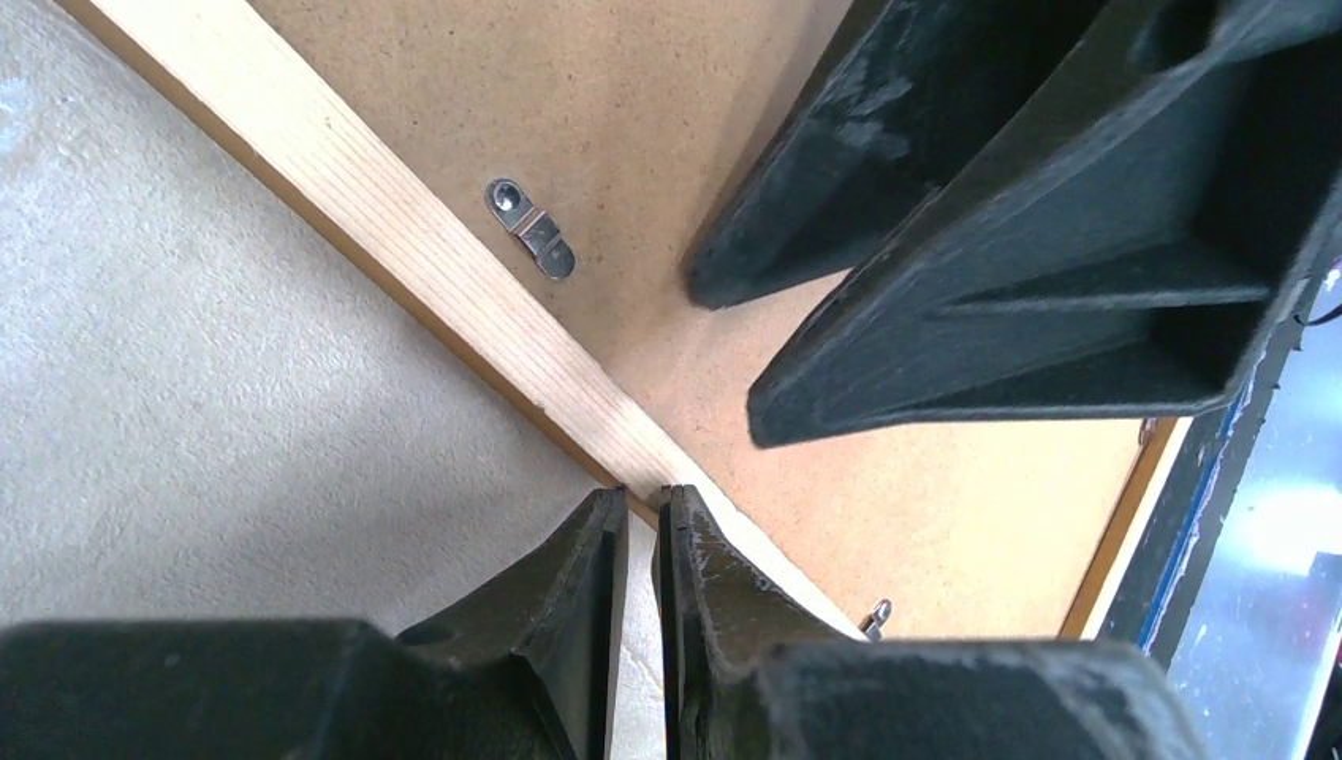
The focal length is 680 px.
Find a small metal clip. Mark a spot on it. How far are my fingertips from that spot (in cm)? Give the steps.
Where the fingertips would meet: at (645, 502), depth ≈ 14.8 cm
Small metal clip: at (529, 222), depth ≈ 13.4 cm
Forward = object depth − fingertip depth = 13.4 − 14.8 = -1.4 cm
Right of the fingertips ≈ -2.2 cm
Down from the fingertips ≈ -5.7 cm
Distance = √(forward² + right² + down²) = √((-1.4)² + (-2.2)² + (-5.7)²) = 6.3 cm
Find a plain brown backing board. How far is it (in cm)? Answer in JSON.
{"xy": [613, 102], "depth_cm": 14.3}
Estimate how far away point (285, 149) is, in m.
0.10
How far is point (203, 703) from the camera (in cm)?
3.1
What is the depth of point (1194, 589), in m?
0.41
